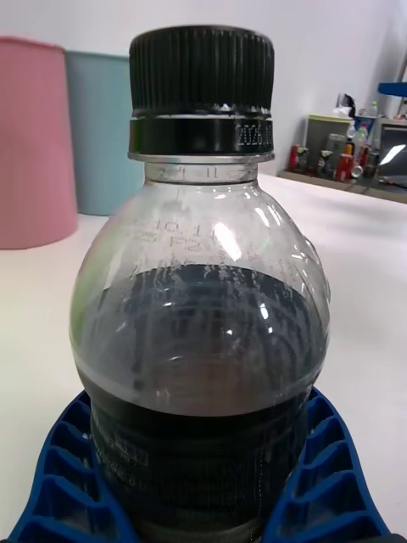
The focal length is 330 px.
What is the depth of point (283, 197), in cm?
71.7
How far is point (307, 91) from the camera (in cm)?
151.4
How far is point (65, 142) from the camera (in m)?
0.413
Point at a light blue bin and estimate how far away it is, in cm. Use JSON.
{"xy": [99, 95], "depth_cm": 44.2}
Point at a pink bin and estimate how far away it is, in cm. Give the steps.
Position in the image: (37, 193)
Endpoints: (38, 43), (38, 245)
Size in the image = 245 - 43 = 202 px
True size ≈ 21.8 cm
Depth = focal length * true size / size in the image = 330 * 21.8 / 202 = 35.6 cm
